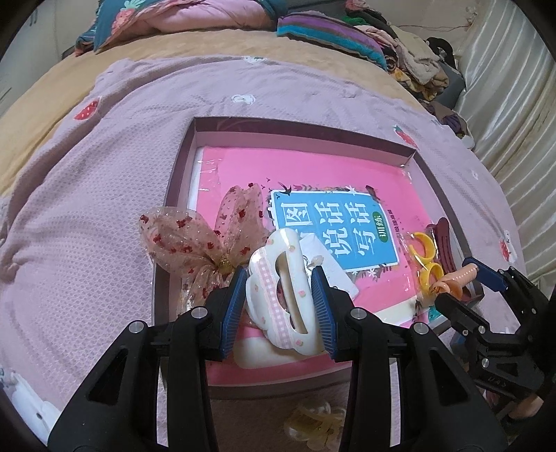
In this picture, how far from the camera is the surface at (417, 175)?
approximately 26.0 cm

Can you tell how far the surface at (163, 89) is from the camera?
approximately 25.4 cm

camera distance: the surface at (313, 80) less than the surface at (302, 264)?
no

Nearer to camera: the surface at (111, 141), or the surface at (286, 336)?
the surface at (286, 336)

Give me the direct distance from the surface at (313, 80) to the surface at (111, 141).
approximately 38.9 cm

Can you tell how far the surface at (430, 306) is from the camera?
approximately 16.6 cm

